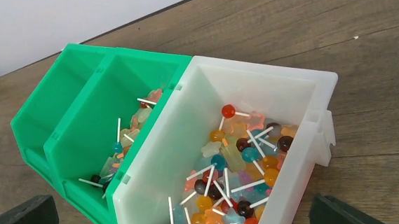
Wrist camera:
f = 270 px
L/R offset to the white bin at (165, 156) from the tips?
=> Left 0.014 m.
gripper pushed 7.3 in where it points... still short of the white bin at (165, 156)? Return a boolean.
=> False
